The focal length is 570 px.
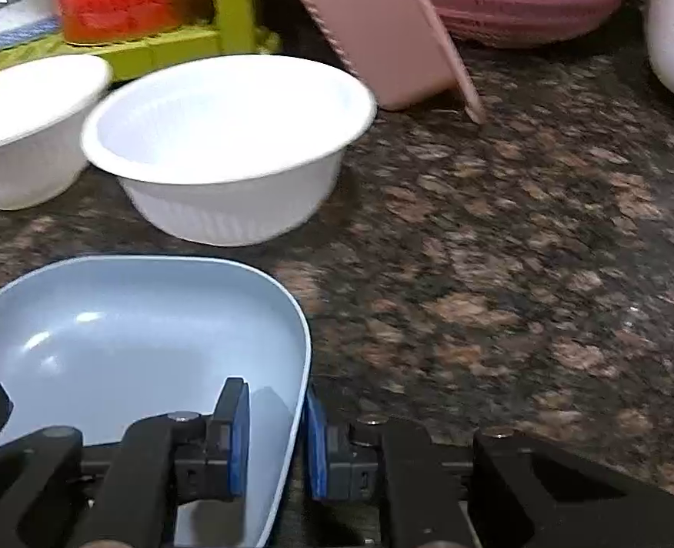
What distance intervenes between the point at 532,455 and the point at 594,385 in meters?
0.12

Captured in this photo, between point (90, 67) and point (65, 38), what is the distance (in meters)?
0.09

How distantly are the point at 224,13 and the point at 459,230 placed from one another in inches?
7.35

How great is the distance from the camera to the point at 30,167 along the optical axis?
0.25 metres

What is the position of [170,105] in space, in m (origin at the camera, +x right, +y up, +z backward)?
(-0.083, 0.085, -0.271)

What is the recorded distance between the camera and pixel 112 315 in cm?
18.4

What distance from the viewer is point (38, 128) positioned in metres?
0.24

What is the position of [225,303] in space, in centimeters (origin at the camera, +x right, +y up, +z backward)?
(-3.5, -0.9, -18.0)

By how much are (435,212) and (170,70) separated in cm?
15.0

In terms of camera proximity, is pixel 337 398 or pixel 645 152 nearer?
pixel 337 398

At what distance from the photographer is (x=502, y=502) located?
0.07 metres

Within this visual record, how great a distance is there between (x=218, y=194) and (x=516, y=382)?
0.12 metres

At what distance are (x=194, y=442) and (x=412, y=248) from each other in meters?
0.17

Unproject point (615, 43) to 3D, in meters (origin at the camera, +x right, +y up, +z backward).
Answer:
(0.267, 0.211, -0.465)

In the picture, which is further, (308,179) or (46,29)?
(46,29)

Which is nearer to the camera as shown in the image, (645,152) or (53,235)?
(53,235)

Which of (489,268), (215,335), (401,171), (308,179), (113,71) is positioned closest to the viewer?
(215,335)

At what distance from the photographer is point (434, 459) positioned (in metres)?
0.08

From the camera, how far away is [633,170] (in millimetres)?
294

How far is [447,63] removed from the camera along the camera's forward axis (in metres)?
0.32

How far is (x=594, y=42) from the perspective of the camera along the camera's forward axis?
18.33 inches

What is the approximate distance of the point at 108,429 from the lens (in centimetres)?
15.7

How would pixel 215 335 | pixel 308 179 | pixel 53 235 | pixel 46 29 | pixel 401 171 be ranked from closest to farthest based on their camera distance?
pixel 215 335, pixel 308 179, pixel 53 235, pixel 401 171, pixel 46 29
